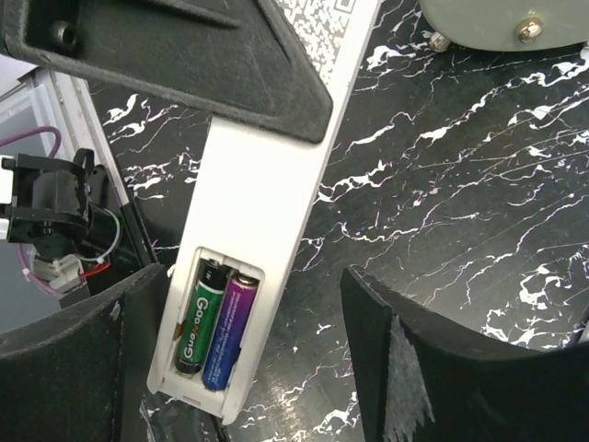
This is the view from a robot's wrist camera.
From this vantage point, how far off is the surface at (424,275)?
40.4cm
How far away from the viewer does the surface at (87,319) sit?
8.8cm
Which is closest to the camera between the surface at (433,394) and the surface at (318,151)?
The surface at (433,394)
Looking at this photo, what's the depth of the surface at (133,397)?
11.0cm
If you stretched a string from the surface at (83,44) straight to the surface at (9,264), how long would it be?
51.1cm
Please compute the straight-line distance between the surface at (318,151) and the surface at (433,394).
6.8cm
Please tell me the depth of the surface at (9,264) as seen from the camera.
49.4cm
